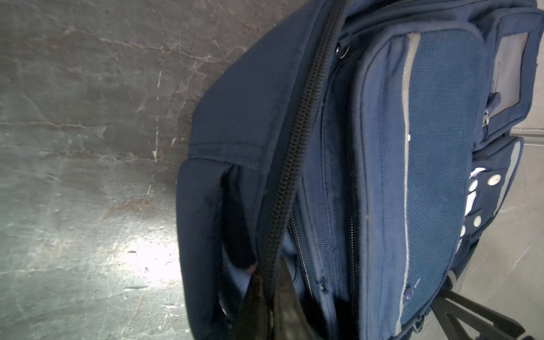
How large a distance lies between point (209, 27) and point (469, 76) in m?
0.183

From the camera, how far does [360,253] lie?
0.388 ft

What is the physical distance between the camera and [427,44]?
0.356ft

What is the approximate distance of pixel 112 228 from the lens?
11.0 cm

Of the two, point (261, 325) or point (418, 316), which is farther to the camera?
point (418, 316)

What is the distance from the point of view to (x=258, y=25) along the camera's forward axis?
0.133 m

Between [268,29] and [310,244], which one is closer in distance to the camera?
[310,244]

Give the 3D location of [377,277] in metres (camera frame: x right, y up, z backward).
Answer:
(0.073, -0.074, -0.130)

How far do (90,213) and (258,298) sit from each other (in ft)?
0.337

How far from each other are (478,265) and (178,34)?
0.895m

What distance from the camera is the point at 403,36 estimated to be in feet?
0.327

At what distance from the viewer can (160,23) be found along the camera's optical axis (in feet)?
0.350

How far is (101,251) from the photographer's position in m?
0.110

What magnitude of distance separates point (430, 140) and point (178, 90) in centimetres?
17.5

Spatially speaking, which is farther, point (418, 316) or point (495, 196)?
point (495, 196)

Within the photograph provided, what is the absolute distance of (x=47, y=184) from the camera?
9.5 centimetres

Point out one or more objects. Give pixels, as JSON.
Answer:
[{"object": "long black zip", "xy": [297, 141]}]

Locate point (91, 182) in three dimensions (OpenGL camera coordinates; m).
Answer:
(-0.097, -0.011, -0.103)
